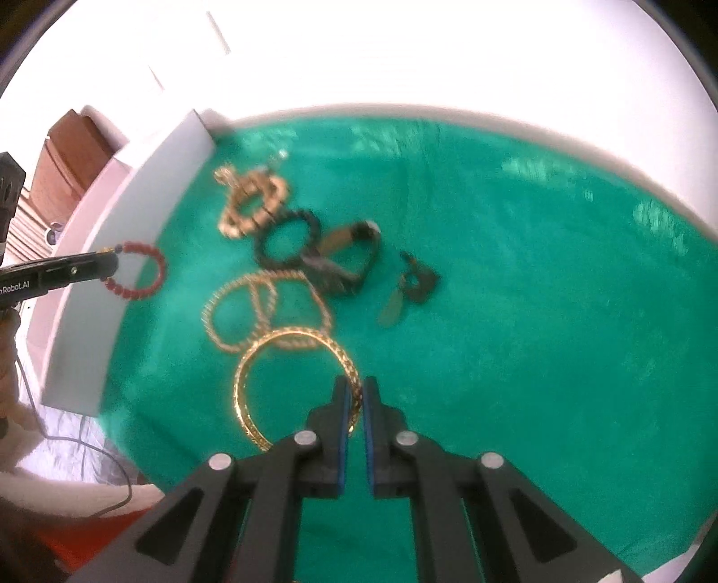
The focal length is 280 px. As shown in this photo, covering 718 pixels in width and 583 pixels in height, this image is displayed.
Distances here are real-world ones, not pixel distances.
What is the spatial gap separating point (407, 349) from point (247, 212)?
23.9cm

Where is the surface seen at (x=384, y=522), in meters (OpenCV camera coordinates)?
(0.021, 0.156, 0.157)

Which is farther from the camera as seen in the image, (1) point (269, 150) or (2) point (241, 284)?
(1) point (269, 150)

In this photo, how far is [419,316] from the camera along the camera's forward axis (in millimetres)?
213

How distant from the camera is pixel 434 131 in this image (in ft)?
0.88

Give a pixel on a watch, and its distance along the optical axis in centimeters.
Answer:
[346, 258], 24.5 centimeters

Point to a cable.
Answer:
(96, 449)

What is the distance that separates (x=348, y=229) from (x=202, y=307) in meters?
0.17

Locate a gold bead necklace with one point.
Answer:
(265,310)

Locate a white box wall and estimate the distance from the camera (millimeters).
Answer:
(157, 190), 302 millimeters

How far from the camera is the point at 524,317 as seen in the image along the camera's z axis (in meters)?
0.20

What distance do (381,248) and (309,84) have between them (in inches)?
10.34

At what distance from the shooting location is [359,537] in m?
0.15

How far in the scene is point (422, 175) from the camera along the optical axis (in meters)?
0.27

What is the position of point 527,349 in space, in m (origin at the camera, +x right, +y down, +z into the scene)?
(0.136, 0.032, 0.185)

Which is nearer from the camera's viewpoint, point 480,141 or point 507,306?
point 507,306

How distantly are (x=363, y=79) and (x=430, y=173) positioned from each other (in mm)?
155

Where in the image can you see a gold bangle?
[292,381]

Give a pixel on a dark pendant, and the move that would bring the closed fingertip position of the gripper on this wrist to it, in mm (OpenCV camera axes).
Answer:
(413, 287), offset (46, -54, 92)

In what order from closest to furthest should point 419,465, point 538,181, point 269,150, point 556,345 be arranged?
point 419,465, point 556,345, point 538,181, point 269,150

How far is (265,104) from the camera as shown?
31.7 centimetres

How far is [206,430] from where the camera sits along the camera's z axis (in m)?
0.21

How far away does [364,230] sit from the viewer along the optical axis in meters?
0.24
